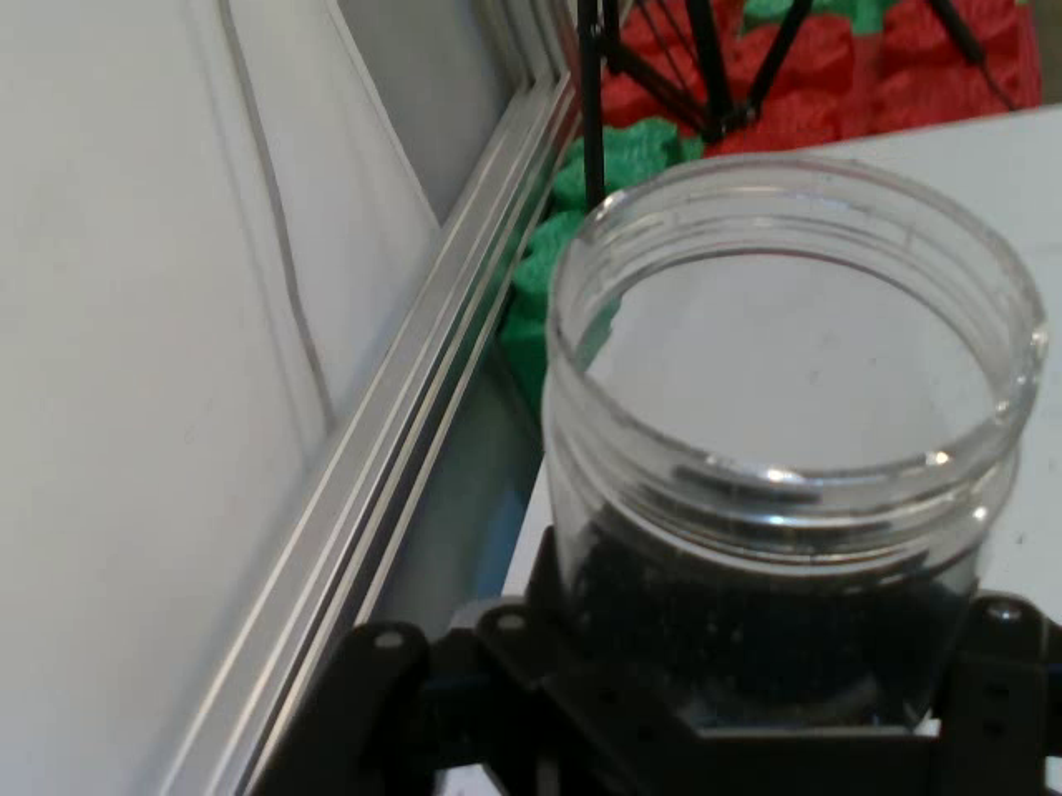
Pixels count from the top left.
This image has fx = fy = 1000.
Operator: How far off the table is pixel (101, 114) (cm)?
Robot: Measured up from the table, pixel (101, 114) is at 26.5 cm.
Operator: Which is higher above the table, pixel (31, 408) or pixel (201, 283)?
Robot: Of pixel (31, 408) and pixel (201, 283), pixel (31, 408) is higher.
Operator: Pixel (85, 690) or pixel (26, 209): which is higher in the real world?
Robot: The one that's higher is pixel (26, 209).
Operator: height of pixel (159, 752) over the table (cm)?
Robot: Pixel (159, 752) is 0.0 cm above the table.
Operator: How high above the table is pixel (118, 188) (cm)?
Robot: Relative to the table, the height of pixel (118, 188) is 22.7 cm.
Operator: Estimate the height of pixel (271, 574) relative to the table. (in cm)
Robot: Pixel (271, 574) is 0.0 cm above the table.
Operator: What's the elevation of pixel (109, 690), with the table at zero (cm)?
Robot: Pixel (109, 690) is 4.1 cm above the table.
